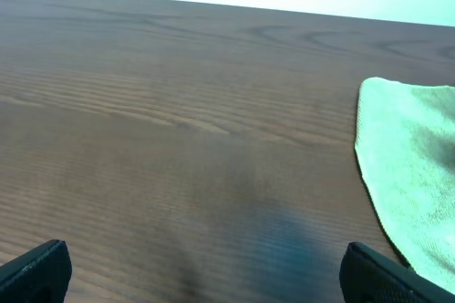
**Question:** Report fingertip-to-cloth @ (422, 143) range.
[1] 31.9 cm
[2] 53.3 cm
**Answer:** [1] 31.9 cm

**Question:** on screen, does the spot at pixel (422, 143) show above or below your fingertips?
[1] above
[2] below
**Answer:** [1] above

